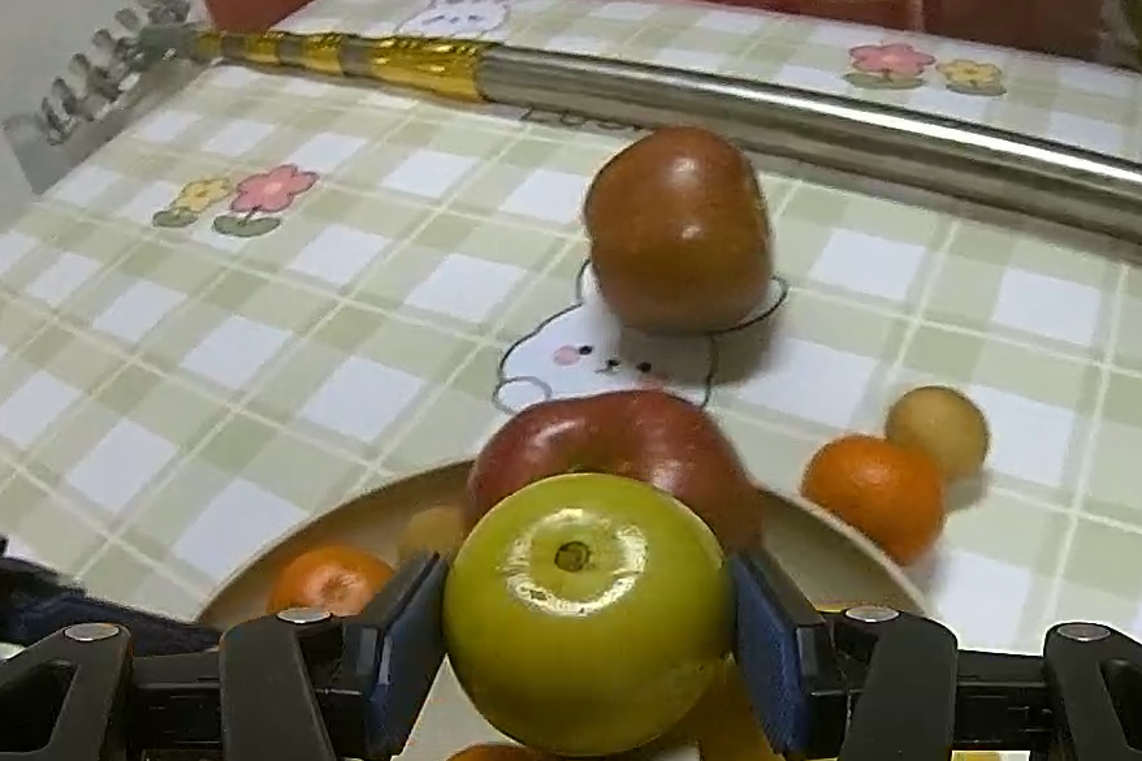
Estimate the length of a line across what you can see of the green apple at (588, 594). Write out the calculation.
Physical size ≈ 4.0 cm
Edges: (588, 474), (588, 756)
Apparent size = 756 − 474 = 282 px
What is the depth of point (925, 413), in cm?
25.0
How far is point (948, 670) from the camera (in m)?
0.083
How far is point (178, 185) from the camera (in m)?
0.456
